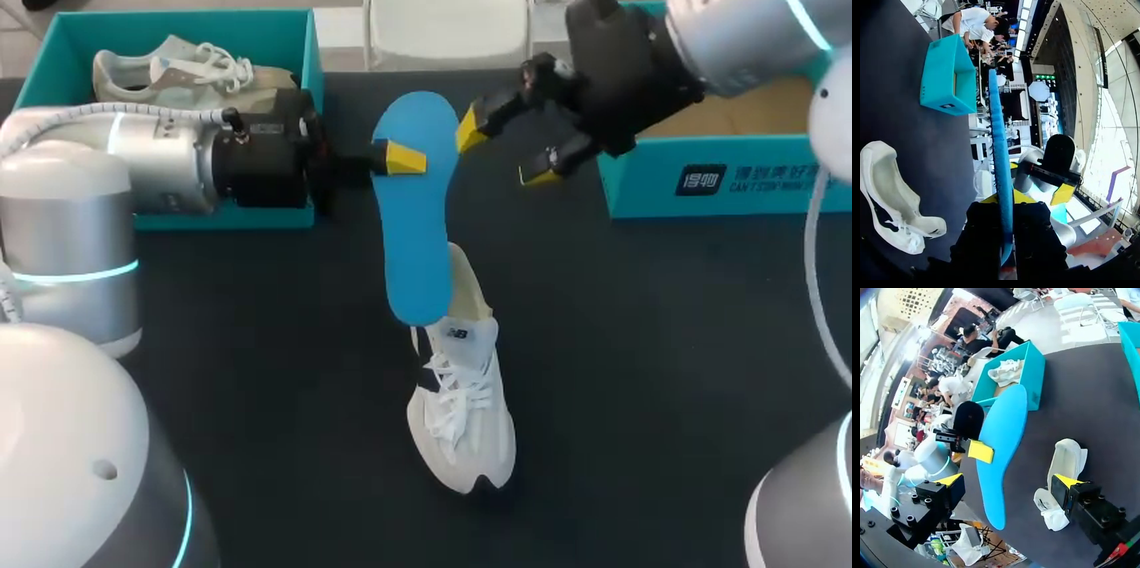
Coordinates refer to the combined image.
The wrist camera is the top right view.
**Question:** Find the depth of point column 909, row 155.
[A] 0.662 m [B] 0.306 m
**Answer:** B

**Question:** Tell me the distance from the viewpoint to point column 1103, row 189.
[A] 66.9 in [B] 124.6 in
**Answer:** B

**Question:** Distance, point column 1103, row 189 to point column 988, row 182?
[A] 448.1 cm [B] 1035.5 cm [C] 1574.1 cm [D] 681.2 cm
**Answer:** A

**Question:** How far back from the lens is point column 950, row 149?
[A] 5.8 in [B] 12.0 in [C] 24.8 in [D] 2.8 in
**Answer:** C

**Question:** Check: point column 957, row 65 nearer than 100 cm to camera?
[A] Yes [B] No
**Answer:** A

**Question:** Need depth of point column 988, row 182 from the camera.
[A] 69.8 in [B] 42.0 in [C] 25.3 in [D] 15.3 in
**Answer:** A

